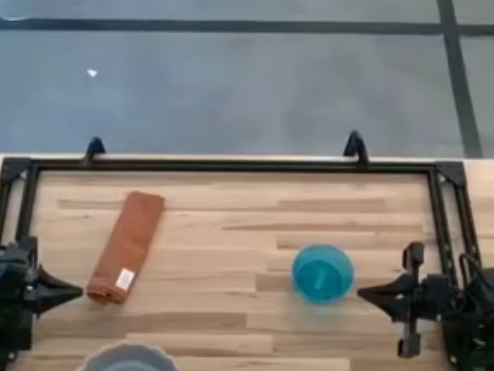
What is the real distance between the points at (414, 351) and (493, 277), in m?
0.15
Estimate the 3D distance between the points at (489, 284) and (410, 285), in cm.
11.7
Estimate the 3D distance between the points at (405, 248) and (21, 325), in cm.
61.2
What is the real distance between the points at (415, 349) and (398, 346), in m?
0.06
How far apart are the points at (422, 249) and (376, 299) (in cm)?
10.9
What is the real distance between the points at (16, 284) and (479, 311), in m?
0.69
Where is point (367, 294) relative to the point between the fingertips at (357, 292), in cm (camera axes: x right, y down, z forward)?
1.4, 0.2, -0.9
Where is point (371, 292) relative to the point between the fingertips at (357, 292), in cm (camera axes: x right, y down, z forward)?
2.1, 0.0, -0.4
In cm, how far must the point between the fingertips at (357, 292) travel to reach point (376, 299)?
3.1
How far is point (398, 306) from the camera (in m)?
0.84
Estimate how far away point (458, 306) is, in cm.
84.1
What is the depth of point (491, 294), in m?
0.77
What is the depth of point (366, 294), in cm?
86.7
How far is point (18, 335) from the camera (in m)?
0.79
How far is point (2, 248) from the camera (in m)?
0.82
